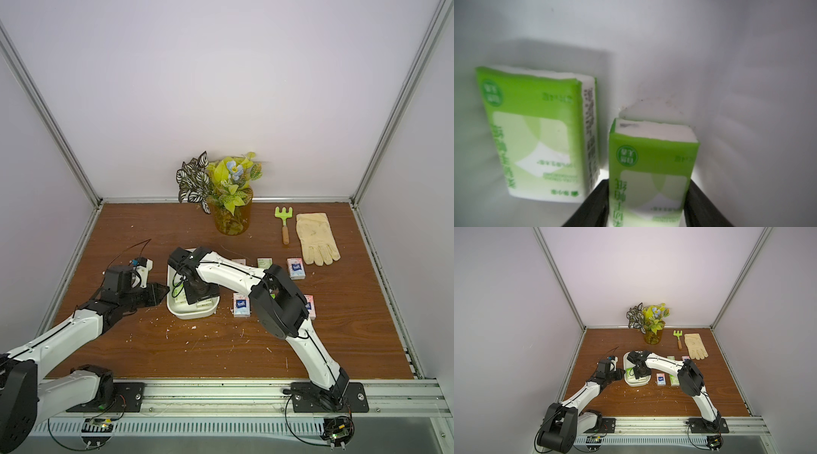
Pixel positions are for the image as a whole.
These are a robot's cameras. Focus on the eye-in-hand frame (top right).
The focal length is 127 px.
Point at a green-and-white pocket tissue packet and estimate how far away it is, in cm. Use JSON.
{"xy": [652, 173], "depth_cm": 7.5}
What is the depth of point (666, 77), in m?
0.086
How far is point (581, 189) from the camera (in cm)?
8.3
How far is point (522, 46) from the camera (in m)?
0.077
